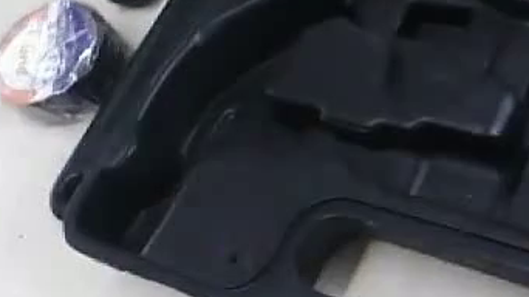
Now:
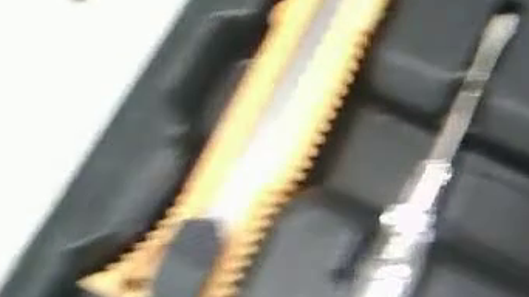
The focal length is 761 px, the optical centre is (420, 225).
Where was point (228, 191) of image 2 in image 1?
out of view
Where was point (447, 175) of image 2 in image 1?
out of view
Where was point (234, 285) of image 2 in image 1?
out of view
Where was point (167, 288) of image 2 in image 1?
out of view
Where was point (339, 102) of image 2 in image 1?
out of view
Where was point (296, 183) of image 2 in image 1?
out of view
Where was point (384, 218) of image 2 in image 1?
out of view
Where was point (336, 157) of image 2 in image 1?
out of view
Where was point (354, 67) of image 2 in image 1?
out of view
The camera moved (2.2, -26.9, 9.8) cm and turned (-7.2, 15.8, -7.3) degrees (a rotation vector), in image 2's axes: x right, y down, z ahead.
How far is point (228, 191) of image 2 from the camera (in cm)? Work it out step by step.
Same point in image 1: out of view, so can't triangulate
Depth by eye ≈ 20.1 cm
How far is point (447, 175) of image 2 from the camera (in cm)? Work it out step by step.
Same point in image 1: out of view, so can't triangulate
Depth by eye ≈ 20.3 cm
